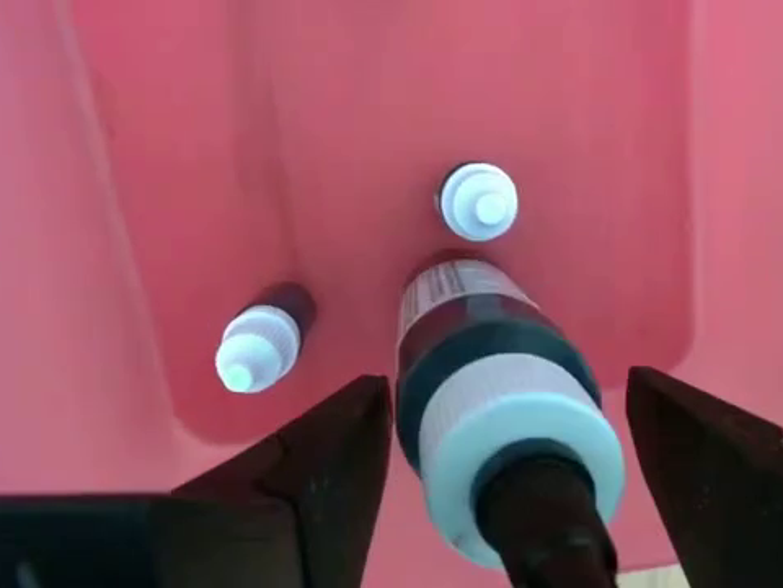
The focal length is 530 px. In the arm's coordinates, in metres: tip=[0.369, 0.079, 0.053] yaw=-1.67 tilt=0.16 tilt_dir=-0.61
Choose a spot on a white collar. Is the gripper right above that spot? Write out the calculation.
White collar: pixel (498, 392)
Going straight down, the gripper lands at: (511, 385)
Gap right in the picture ≈ -0.007 m
Gap up in the picture ≈ 0.012 m
Picture right, in the arm's axes = (cos(yaw), sin(yaw)) = (cos(-1.67), sin(-1.67)) = (-0.099, -0.995)
Picture up, in the arm's axes = (-sin(yaw), cos(yaw)) = (0.995, -0.099)
Move = gap right × picture right + gap up × picture up = -0.007 × (-0.099, -0.995) + 0.012 × (0.995, -0.099) = (0.013, 0.006) m
New position = tip + move = (0.369, 0.079) + (0.013, 0.006) = (0.382, 0.085) m
Distance to move = √(0.013² + 0.006²) = 0.014 m
Lined up (within 0.02 m)? 0.014 < 0.02, so yes
